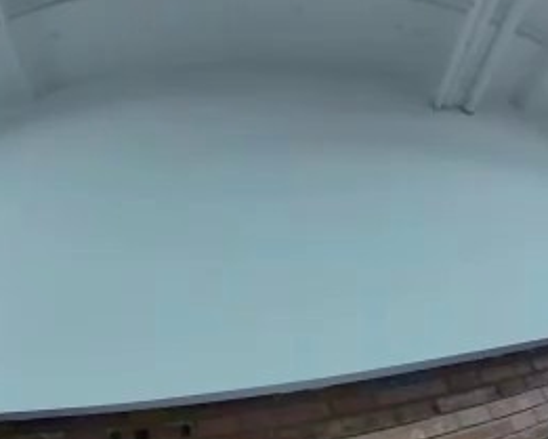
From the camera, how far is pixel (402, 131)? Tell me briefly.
From where the picture was taken, pixel (402, 131) is about 1.420m away.
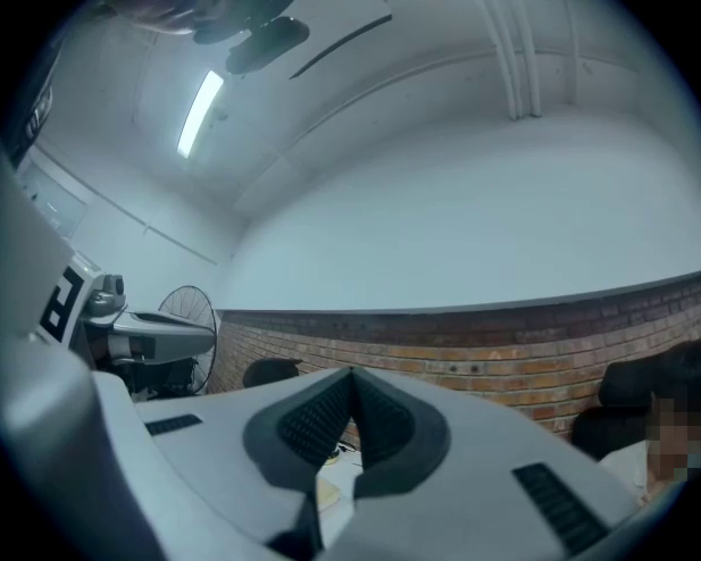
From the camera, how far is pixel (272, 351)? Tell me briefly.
From where the picture was taken, pixel (272, 351) is about 1.259m away.
